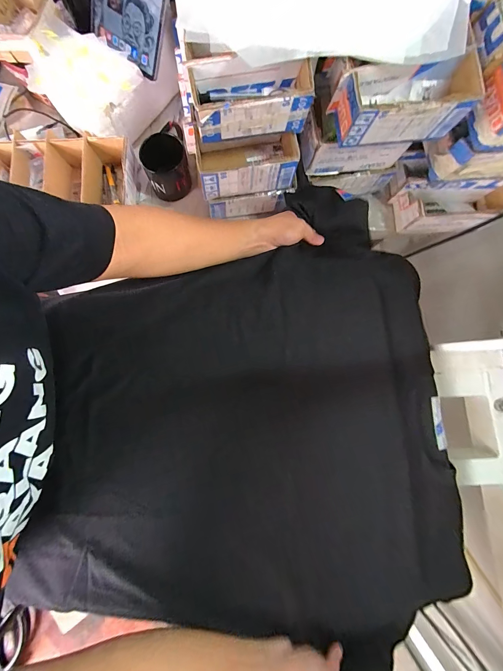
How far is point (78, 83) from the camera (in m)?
0.521
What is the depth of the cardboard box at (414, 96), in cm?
40.4
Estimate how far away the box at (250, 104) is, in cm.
41.7
